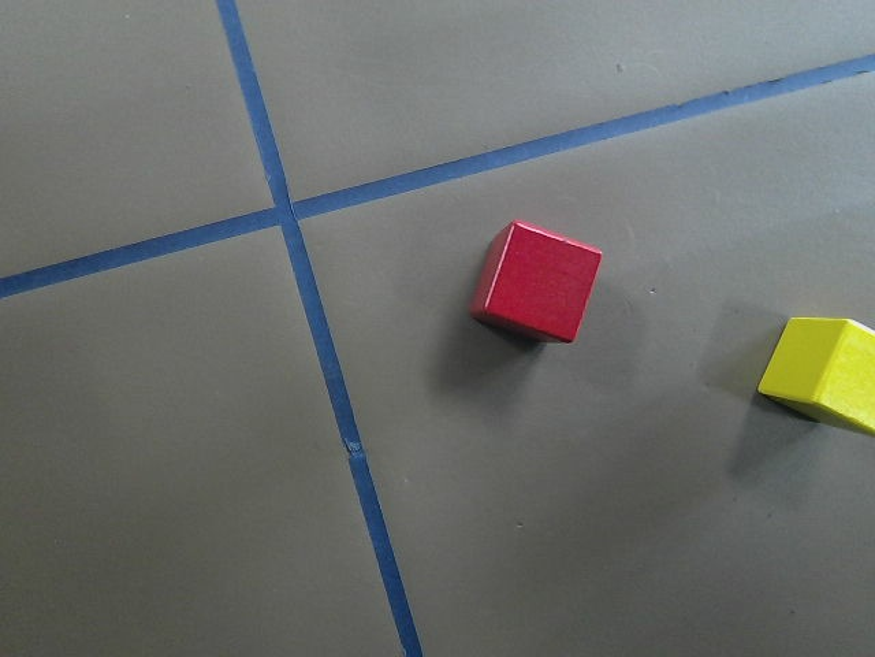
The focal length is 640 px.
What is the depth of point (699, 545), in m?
0.370
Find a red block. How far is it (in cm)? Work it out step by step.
Pixel: (533, 293)
Opposite edges: (519, 333), (552, 233)
Size in the image = √((552 − 519)² + (333 − 233)²) = 105 px
Actual size ≈ 5.2 cm
Distance = focal length × actual size ÷ size in the image = 640 × 5.2 ÷ 105 = 31.7 cm
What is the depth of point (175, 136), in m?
0.339
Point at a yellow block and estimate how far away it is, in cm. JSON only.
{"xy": [822, 366], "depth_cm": 33.3}
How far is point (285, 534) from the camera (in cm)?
34.4
